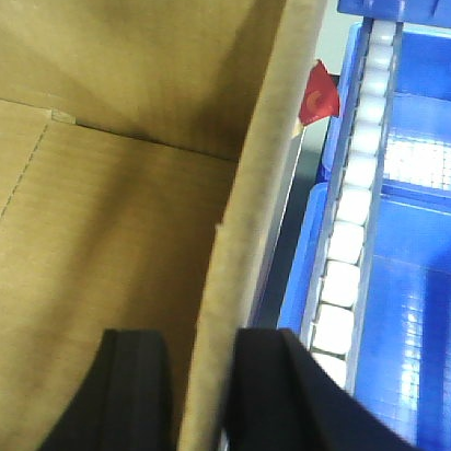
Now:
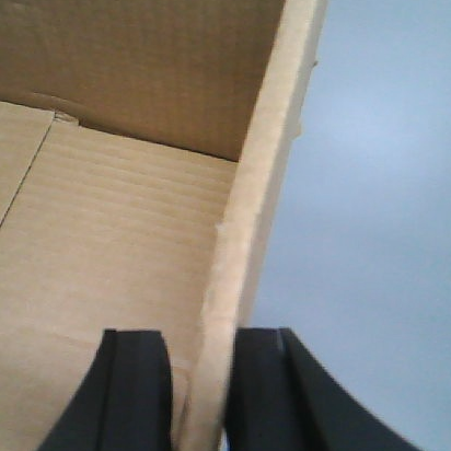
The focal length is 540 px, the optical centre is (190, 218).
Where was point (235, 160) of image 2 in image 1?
[232, 159]
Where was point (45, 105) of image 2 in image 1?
[41, 103]
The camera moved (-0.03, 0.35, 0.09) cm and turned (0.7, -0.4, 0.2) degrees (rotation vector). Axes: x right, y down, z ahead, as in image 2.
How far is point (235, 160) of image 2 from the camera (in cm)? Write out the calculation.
Same point in image 1: (232, 159)
Lens distortion: small
Without the rotation = (232, 159) rotated by (-0.7, 0.4, -0.2) degrees = (236, 165)
Shift in y = 165 - 160 = 5 px, too small to triangulate
Estimated depth ≈ 33.2 cm
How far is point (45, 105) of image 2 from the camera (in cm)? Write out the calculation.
Same point in image 1: (41, 103)
Lens distortion: small
Without the rotation = (41, 103) rotated by (-0.7, 0.4, -0.2) degrees = (45, 111)
Shift in y = 111 - 105 = 6 px, too small to triangulate
Estimated depth ≈ 34.6 cm
